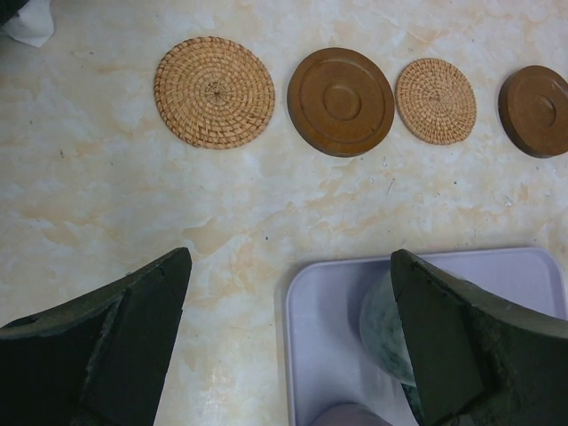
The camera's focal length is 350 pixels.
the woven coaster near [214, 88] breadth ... 10.5 cm
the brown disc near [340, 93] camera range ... 33.8 cm
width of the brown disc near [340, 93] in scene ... 10.6 cm
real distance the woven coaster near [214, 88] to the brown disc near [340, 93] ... 12.1 cm
